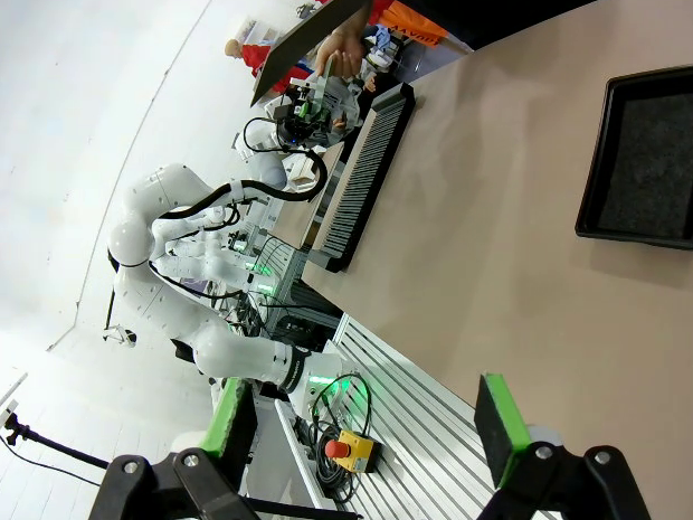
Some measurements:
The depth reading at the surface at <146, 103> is 14.8 feet.
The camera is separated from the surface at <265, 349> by 3.2 feet.
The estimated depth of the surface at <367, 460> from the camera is 2.5 feet.
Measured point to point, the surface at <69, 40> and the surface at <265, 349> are 17.7 feet apart.
